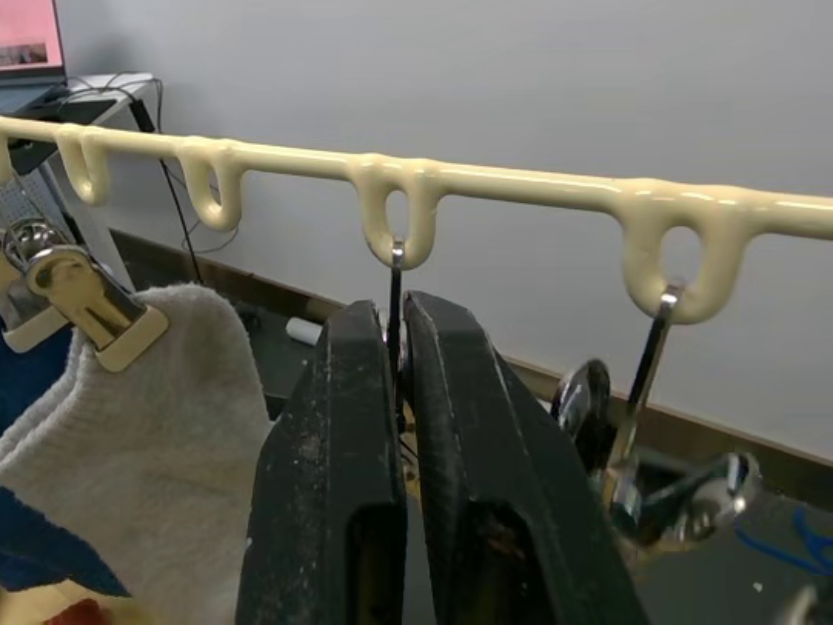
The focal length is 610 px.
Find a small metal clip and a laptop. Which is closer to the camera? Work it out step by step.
Small metal clip: at (119, 325), depth ~ 15.6 cm
Laptop: at (23, 48), depth ~ 112.1 cm
Depths: 15.6 < 112.1
Closer: small metal clip
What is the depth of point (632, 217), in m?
0.09
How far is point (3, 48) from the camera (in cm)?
113.8
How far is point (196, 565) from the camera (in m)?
0.21
